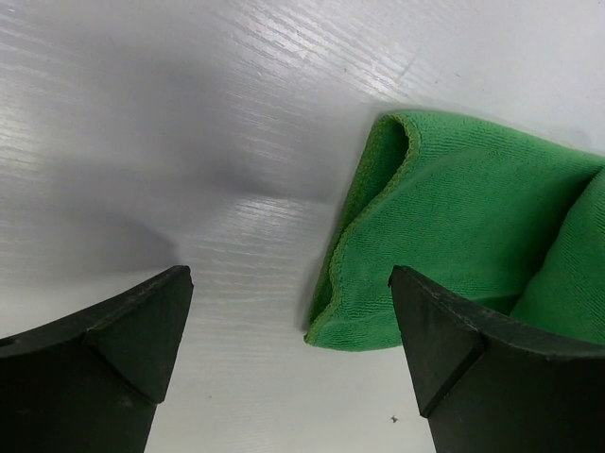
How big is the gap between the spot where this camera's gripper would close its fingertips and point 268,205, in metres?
0.030

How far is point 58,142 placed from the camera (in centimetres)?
11.6

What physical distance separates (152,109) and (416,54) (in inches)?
4.10

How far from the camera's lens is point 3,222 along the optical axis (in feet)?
0.397

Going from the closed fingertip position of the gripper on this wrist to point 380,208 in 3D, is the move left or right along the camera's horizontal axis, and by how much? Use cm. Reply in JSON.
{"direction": "right", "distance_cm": 4.0}

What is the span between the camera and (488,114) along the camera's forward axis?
18.0cm

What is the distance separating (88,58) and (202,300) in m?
0.104

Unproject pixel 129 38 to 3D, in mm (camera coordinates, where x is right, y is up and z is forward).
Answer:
(-53, 58, 109)

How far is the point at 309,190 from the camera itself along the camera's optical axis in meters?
0.162

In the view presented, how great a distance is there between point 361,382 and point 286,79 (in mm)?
209

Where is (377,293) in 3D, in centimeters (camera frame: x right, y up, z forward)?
(4.0, -3.4, 20.3)

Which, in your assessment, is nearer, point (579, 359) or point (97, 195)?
point (579, 359)

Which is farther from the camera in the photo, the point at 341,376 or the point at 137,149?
the point at 341,376

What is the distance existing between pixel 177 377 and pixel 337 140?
0.141 meters

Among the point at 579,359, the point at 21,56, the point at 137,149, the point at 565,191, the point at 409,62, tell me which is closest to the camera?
the point at 579,359

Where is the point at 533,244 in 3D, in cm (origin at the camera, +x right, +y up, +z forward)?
(14.7, -0.8, 23.6)

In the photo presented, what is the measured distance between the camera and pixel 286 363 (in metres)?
0.216

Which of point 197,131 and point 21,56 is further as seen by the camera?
point 197,131

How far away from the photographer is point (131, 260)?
0.478 ft

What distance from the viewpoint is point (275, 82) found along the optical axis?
0.133m

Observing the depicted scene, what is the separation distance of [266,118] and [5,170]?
8.6 cm

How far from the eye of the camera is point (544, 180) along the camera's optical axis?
0.673 feet

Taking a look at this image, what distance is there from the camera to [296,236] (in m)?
0.172

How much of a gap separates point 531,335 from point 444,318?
0.021m

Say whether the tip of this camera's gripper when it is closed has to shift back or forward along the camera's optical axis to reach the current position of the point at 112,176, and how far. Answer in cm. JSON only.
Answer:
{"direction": "back", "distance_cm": 2.2}

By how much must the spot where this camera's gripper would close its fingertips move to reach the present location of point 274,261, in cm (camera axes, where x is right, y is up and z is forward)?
(-0.9, 0.2, 2.5)

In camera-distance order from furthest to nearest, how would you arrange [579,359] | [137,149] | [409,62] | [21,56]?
1. [409,62]
2. [137,149]
3. [21,56]
4. [579,359]
